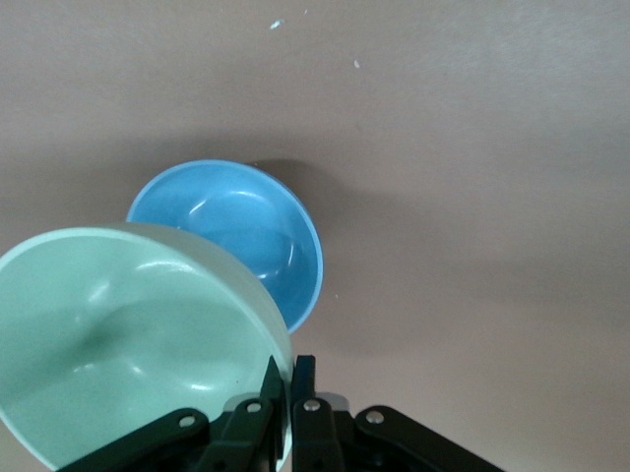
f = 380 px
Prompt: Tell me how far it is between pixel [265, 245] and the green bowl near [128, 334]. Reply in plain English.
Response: They're about 12 centimeters apart.

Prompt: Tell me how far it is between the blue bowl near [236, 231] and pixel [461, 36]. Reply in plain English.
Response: They're about 20 centimeters apart.

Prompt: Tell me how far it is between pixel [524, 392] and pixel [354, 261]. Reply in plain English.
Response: They're about 18 centimeters apart.

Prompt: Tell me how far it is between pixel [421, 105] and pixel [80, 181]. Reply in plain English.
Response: They're about 27 centimeters apart.

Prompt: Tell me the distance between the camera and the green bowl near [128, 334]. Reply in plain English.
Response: The depth is 19 centimeters.

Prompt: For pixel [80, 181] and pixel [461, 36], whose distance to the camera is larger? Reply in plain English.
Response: Pixel [80, 181] is further away.

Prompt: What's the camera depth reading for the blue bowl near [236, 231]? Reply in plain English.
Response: Looks like 28 centimeters.

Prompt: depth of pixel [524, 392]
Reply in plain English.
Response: It's about 32 centimeters away.

